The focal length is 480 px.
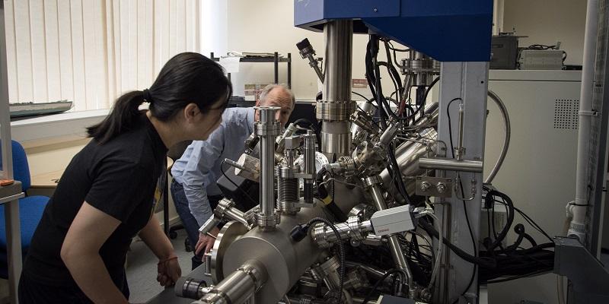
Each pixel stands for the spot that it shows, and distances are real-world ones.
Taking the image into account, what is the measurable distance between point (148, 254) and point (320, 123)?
260cm

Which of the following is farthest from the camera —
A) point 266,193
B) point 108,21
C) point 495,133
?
point 108,21

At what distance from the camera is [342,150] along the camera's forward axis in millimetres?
1111

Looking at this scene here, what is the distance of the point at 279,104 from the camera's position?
2.24 m

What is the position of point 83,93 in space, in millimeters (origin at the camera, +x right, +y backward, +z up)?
(-1571, -3408, 419)

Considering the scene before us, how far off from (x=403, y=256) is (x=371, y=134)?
33 centimetres

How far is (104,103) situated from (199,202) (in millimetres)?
1847

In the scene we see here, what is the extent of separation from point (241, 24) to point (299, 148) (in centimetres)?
344

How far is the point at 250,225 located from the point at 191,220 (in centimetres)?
138

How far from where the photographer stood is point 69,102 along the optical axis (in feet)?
10.4

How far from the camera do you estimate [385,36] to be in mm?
1086

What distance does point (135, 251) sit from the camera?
3.47m

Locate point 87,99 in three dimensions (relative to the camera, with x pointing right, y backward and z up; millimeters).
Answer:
(-1556, -3447, 380)

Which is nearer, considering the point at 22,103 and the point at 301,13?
the point at 301,13

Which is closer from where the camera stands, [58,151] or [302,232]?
[302,232]

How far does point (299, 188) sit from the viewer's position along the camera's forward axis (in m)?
1.04

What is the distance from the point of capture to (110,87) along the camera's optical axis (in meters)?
3.59

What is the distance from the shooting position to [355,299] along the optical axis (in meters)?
1.11

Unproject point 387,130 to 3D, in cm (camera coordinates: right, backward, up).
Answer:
(20, -117, 5)

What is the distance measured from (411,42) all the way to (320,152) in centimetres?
33

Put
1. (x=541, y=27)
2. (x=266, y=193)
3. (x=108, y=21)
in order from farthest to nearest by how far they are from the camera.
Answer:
(x=541, y=27) → (x=108, y=21) → (x=266, y=193)

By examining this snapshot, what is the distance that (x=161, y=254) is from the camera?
1447mm
